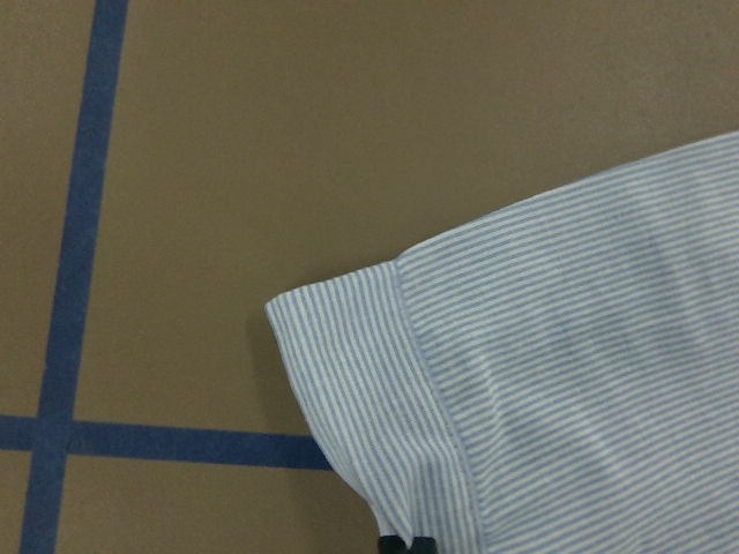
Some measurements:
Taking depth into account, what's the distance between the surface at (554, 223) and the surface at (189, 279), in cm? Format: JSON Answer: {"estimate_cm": 11.9}
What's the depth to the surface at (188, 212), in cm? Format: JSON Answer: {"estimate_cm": 16.8}
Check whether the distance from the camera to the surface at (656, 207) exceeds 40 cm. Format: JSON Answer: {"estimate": false}
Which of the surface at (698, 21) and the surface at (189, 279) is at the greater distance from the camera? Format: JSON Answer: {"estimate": "surface at (698, 21)"}
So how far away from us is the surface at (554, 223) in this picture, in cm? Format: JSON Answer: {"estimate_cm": 17.8}
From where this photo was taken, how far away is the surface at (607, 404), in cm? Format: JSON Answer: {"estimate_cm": 17.3}
